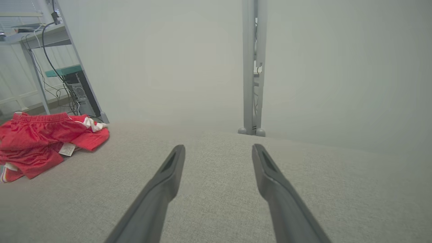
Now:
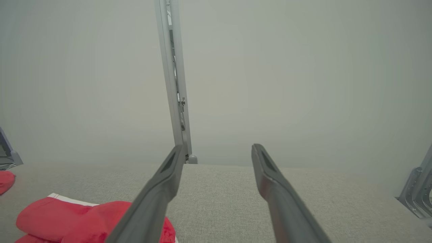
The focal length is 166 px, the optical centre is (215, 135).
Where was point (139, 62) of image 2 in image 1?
[218, 26]
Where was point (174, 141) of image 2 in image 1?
[243, 114]
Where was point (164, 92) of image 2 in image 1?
[240, 61]
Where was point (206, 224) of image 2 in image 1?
[308, 213]
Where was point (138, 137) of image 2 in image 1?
[207, 108]
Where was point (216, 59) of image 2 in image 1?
[311, 18]
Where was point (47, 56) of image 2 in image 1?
[131, 24]
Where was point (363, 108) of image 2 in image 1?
out of view
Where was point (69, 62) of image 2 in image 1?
[150, 30]
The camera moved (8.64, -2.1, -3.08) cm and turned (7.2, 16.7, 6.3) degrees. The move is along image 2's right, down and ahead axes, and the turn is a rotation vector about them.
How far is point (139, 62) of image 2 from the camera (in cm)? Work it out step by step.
In image 1: (218, 26)
Lens distortion: small
Without the rotation = (218, 26) rotated by (-7.2, -16.7, -6.3) degrees = (159, 52)
Shift in x = 159 − 139 = 20 px
Pixels from centre = 159 − 215 = -56 px
Depth = (focal length × move right − pixels from centre × move ahead) ÷ shift = (166 × 8.64 − (-56) × (-3.08)) ÷ 20 = (1434.24 − 172.48) ÷ 20 = 1261.76 ÷ 20 = 63.1 cm
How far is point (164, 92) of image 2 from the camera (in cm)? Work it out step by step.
In image 1: (240, 61)
Lens distortion: small
Without the rotation = (240, 61) rotated by (-7.2, -16.7, -6.3) degrees = (184, 85)
Shift in x = 184 − 164 = 20 px
Pixels from centre = 184 − 215 = -31 px
Depth = (focal length × move right − pixels from centre × move ahead) ÷ shift = (166 × 8.64 − (-31) × (-3.08)) ÷ 20 = (1434.24 − 95.48) ÷ 20 = 1338.76 ÷ 20 = 66.9 cm
